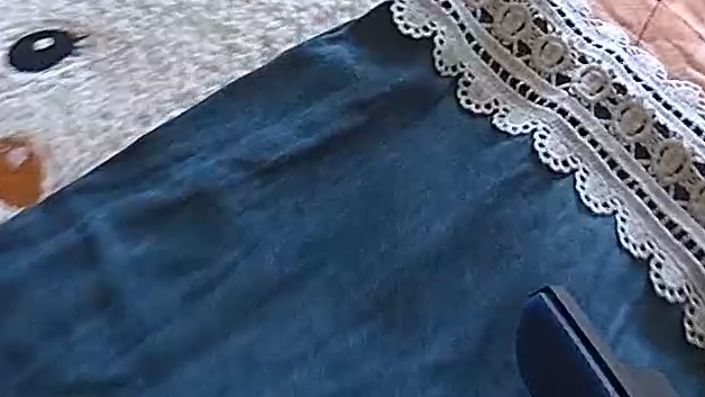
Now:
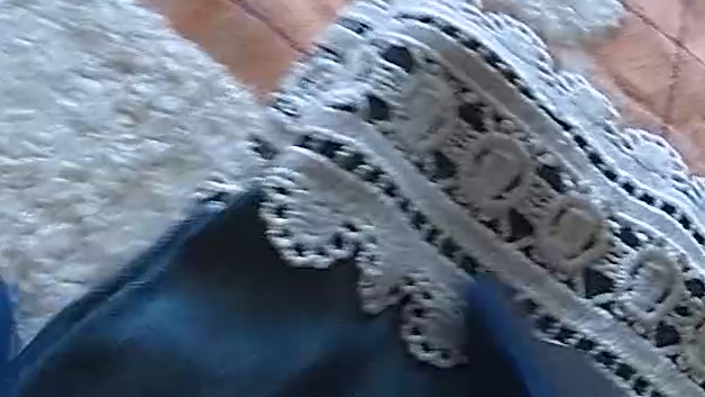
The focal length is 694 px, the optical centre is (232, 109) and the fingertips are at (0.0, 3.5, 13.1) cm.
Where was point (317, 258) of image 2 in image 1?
[414, 33]
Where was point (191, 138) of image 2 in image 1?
[361, 0]
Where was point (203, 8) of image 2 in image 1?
out of view
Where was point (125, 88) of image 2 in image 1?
out of view
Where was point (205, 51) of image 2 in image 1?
out of view
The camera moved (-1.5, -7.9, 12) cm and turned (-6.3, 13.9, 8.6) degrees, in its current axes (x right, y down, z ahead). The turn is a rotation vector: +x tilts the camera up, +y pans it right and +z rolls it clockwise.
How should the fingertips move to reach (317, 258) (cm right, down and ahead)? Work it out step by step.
In image 1: (414, 33)
Lens distortion: small
Corrected for the turn = (414, 33) rotated by (6.3, -13.9, -8.6) degrees = (225, -56)
Shift in y = -56 - 258 = -314 px
Pixels from centre = -56 - 109 = -165 px
Depth = (focal length * move down - pixels from centre * move ahead) / shift = (694 * (-7.9) - (-165) * 12) / (-314) = (-5482.6 - (-1980)) / (-314) = -3502.6 / (-314) = 11.2 cm
Right of the camera = (x - centre x) * depth / focal length = (317 - 232) * 11.2 / 694 = 1.4 cm
Down from the camera = (y - centre y) * depth / focal length = (258 - 109) * 11.2 / 694 = 2.4 cm
From the fingertips = (right, down, depth) - fingertips = (1.4, 2.4, 11.2) - (0.0, 3.5, 13.1) = (1.4, -1.1, -1.9) cm
Is that point where the fingertips would close? maybe
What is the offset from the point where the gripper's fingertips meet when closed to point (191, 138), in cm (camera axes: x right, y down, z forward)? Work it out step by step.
In image 1: (361, 0)
Lens distortion: small
Corrected for the turn = (361, 0) rotated by (6.3, -13.9, -8.6) degrees = (169, -84)
Shift in y = -84 - 138 = -222 px
Pixels from centre = -84 - 109 = -193 px
Depth = (focal length * move down - pixels from centre * move ahead) / shift = (694 * (-7.9) - (-193) * 12) / (-222) = (-5482.6 - (-2316)) / (-222) = -3166.6 / (-222) = 14.3 cm
Right of the camera = (x - centre x) * depth / focal length = (191 - 232) * 14.3 / 694 = -0.8 cm
Down from the camera = (y - centre y) * depth / focal length = (138 - 109) * 14.3 / 694 = 0.6 cm
From the fingertips = (right, down, depth) - fingertips = (-0.8, 0.6, 14.3) - (0.0, 3.5, 13.1) = (-0.8, -2.9, 1.2) cm
Is that point where the fingertips would close? no
